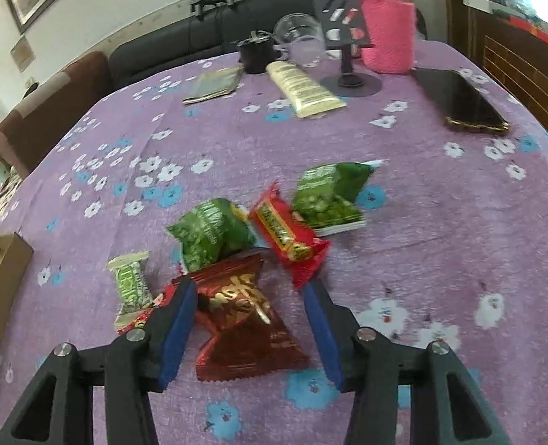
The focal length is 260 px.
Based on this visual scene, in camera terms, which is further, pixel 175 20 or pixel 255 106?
pixel 175 20

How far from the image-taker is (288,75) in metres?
0.278

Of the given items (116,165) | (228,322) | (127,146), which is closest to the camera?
(228,322)

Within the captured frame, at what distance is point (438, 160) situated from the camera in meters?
0.173

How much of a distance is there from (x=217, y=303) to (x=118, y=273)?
8.6 cm

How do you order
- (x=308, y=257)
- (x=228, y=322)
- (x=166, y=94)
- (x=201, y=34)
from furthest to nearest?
(x=201, y=34), (x=166, y=94), (x=308, y=257), (x=228, y=322)

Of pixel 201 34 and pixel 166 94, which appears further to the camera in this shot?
pixel 201 34

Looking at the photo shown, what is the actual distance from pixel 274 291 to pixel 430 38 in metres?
1.655

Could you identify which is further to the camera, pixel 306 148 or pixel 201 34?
pixel 201 34

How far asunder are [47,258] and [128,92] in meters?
0.472

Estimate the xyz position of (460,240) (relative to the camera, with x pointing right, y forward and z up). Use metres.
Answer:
(0.118, 0.132, -0.012)

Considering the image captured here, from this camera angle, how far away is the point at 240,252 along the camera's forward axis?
151 mm

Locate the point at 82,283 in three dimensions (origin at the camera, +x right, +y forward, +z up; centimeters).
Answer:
(-16.0, 17.2, -5.4)

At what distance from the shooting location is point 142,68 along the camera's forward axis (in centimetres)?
117.5

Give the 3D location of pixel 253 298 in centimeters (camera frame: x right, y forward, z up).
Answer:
(-0.9, 11.3, -3.4)

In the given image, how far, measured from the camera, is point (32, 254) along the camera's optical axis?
0.212 meters

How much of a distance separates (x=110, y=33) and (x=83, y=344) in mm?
1975

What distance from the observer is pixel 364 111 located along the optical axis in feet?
0.765

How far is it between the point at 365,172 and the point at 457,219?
0.238 ft

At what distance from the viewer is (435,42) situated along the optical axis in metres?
0.347

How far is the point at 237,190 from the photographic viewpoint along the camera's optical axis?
7.88 inches

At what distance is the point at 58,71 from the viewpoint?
1297mm

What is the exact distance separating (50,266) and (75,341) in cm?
10.9
